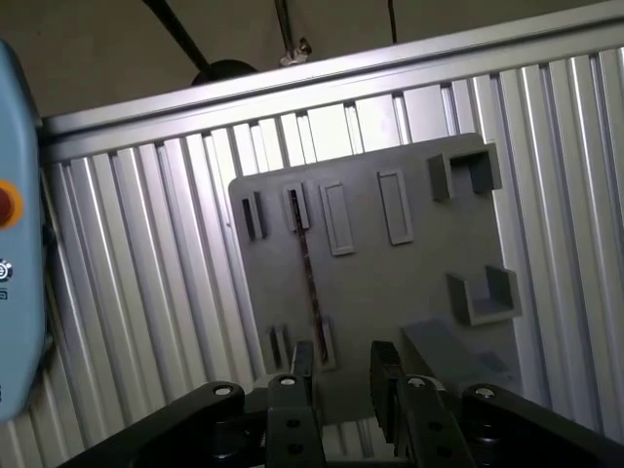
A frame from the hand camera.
Looking at this photo, is the spot at pixel (249, 210) or the spot at pixel (301, 35) farther from where the picture was taken?
the spot at pixel (301, 35)
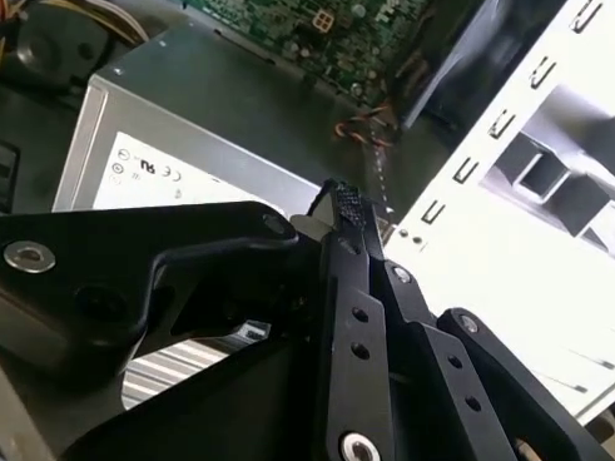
Looking at this photo, is the spot at pixel (496, 124) or the spot at pixel (163, 282) farther from where the picture was taken?
the spot at pixel (496, 124)
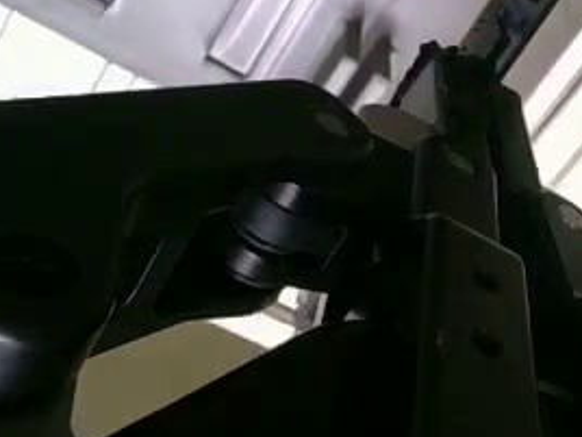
Looking at this photo, is the spot at pixel (543, 203) or the spot at pixel (485, 240) farther from where the picture was taken?
the spot at pixel (543, 203)
